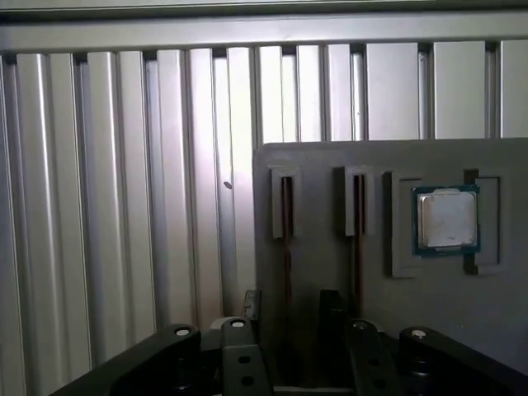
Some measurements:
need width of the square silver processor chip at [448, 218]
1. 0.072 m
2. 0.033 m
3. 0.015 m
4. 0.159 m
2
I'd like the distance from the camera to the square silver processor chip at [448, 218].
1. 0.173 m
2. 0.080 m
1
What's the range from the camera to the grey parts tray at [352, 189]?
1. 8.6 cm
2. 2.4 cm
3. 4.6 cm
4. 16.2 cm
4
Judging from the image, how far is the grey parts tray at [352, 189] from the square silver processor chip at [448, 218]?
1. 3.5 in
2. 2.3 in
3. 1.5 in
2
